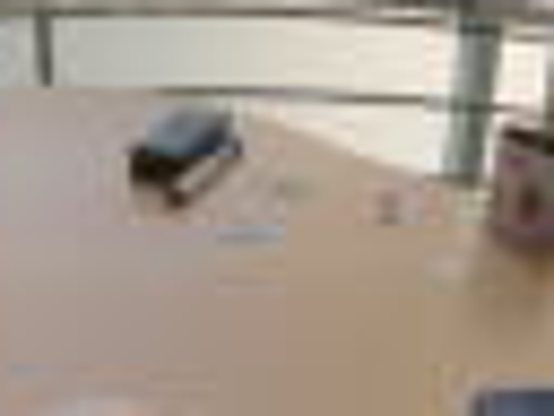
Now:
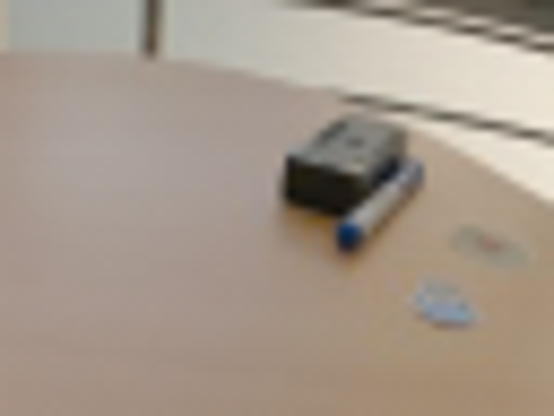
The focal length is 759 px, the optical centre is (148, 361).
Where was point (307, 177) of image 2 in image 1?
[144, 159]
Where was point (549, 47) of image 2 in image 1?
[412, 20]
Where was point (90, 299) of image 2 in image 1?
out of view
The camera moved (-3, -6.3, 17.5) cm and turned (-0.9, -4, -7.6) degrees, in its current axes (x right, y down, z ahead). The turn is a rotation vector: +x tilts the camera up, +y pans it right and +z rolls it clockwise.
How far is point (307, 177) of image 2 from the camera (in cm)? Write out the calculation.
In image 1: (144, 159)
Lens distortion: too large to triangulate
Depth by eye ≈ 43.7 cm
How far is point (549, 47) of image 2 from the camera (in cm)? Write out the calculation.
In image 1: (412, 20)
Lens distortion: too large to triangulate
Depth by eye ≈ 142.3 cm
